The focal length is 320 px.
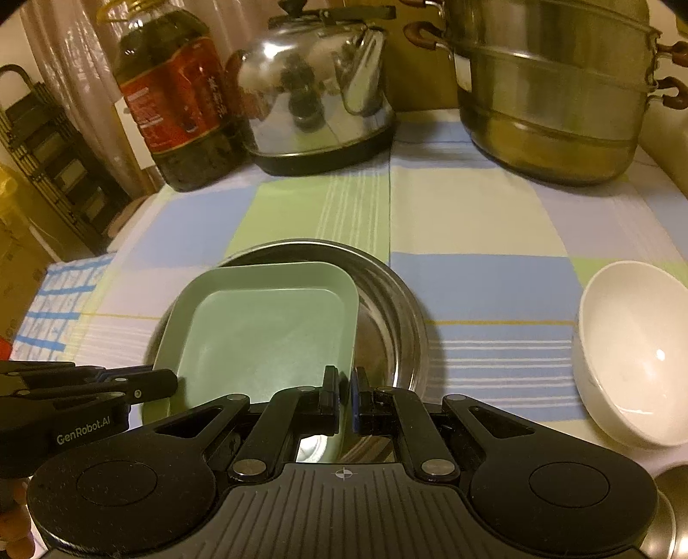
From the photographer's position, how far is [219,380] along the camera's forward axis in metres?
0.178

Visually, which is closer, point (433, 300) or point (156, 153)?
point (433, 300)

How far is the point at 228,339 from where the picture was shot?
191mm

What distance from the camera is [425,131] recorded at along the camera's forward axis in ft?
1.387

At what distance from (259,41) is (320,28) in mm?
89

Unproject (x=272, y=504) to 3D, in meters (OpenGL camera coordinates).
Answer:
(-0.012, -0.036, -0.046)

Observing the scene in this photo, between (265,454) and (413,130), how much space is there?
0.483 metres

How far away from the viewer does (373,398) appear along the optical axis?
0.099 meters

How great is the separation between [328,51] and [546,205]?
298 mm

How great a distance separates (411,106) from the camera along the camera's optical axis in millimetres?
474

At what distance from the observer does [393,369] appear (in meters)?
0.200

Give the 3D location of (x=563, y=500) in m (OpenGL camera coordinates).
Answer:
(0.041, -0.037, -0.040)

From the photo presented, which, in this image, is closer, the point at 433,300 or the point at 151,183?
the point at 433,300

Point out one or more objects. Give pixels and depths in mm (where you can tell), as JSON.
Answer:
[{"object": "white bowl", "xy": [636, 352]}, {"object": "pale green square plate", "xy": [267, 336], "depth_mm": 186}, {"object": "round steel dish", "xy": [396, 318], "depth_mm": 216}, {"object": "steel kettle", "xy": [313, 99], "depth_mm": 331}, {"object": "dark oil bottle", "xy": [180, 107], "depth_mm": 347}, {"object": "stacked steel steamer pot", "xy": [554, 94], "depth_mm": 214}]

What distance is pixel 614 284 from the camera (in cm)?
15.2

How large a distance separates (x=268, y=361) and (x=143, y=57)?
425mm

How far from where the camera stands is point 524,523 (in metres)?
0.037

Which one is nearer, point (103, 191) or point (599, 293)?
point (599, 293)
